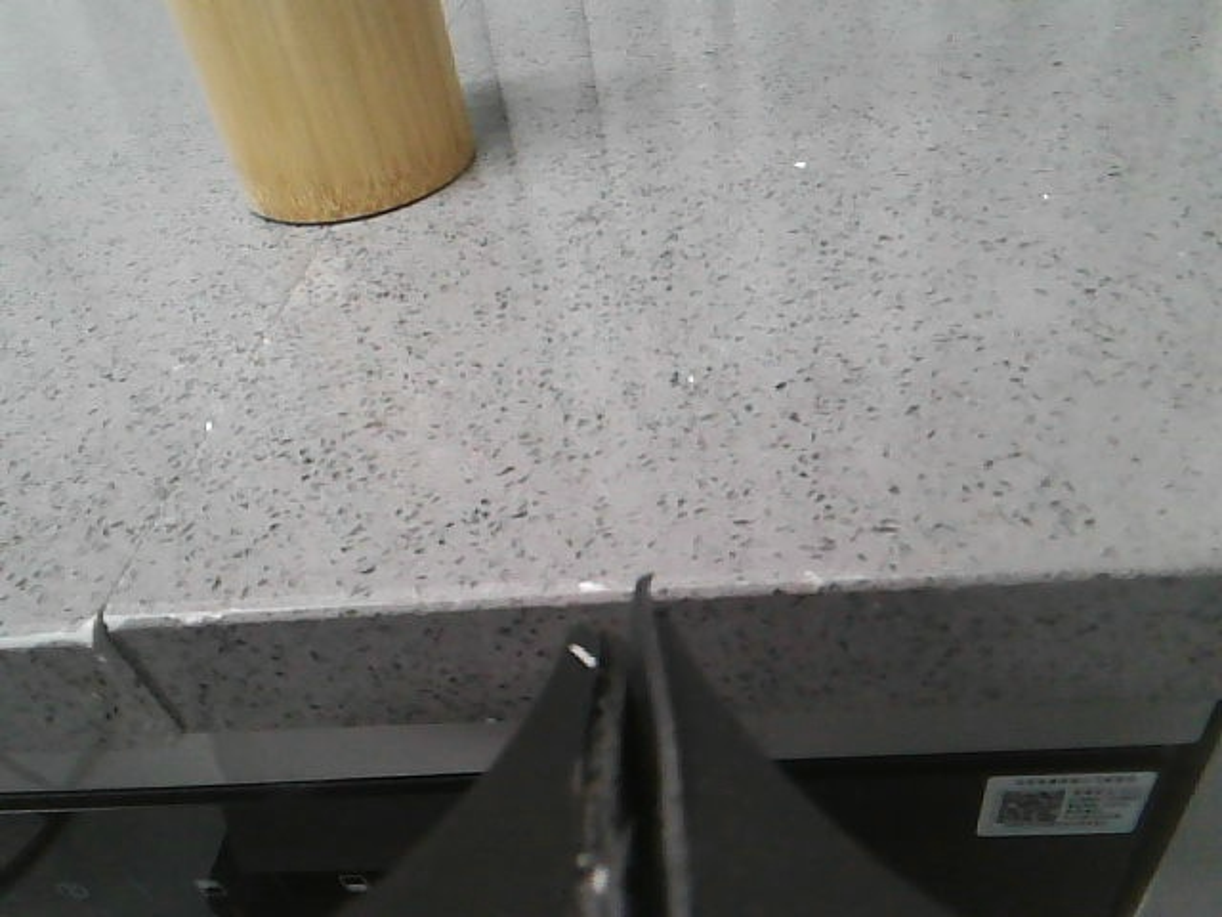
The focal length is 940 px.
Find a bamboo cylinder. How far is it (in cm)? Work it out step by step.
Pixel: (323, 98)
Endpoints: (212, 111), (468, 111)
Apparent span = 468 - 212 = 256 px
Actual span ~ 8.0 cm
Distance from the camera = focal length * actual span / apparent span = 940 * 8.0 / 256 = 29.4 cm
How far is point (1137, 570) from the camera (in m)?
0.156
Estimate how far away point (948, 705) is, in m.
0.176
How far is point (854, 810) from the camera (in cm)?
20.1
